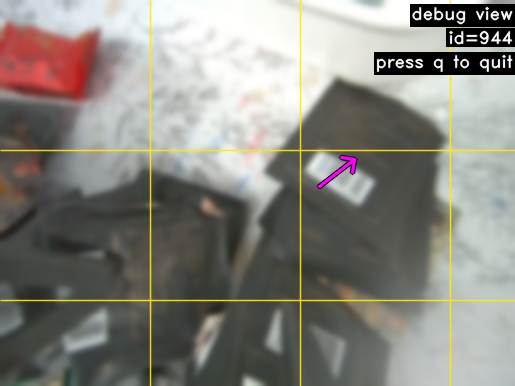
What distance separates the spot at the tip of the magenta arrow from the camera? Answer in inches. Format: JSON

{"result_in": 6}

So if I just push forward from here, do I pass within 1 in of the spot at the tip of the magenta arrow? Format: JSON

{"result": false}

